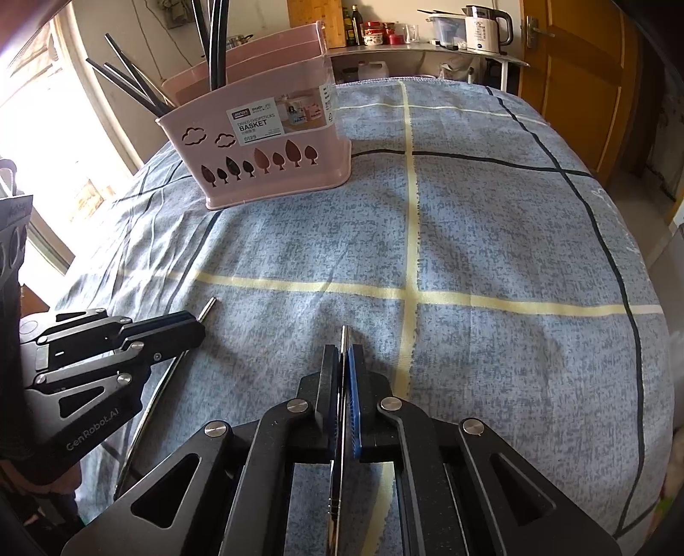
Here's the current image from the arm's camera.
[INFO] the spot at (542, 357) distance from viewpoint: 0.102m
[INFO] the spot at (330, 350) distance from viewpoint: 0.114m
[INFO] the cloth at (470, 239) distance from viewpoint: 0.148m
